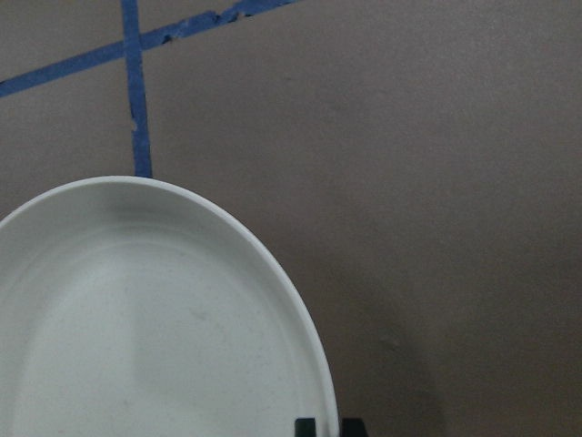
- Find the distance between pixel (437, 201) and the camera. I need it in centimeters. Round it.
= 18
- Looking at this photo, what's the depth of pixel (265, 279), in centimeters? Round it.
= 18
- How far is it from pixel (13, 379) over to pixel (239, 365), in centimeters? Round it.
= 12
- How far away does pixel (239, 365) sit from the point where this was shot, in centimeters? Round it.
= 18
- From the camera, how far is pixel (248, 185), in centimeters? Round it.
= 20
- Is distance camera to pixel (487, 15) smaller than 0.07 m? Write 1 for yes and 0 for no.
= 0
